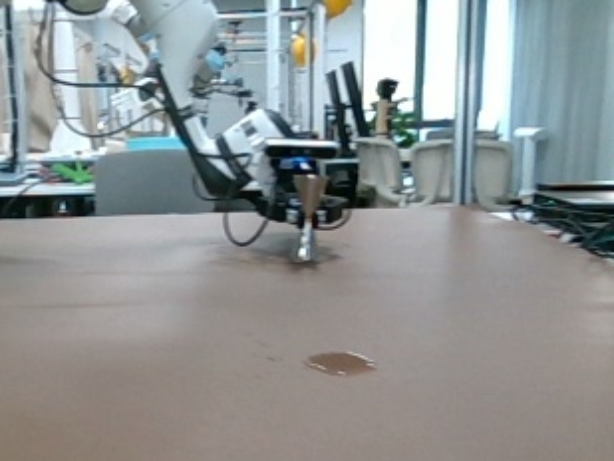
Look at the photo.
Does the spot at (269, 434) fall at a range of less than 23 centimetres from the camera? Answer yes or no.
no
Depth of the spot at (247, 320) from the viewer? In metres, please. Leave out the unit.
0.801
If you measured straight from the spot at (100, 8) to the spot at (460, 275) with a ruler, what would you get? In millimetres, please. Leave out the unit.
713
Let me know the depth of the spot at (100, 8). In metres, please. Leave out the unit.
1.257
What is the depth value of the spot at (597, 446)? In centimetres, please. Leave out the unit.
49.9
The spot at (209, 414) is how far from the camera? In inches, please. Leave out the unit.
21.2
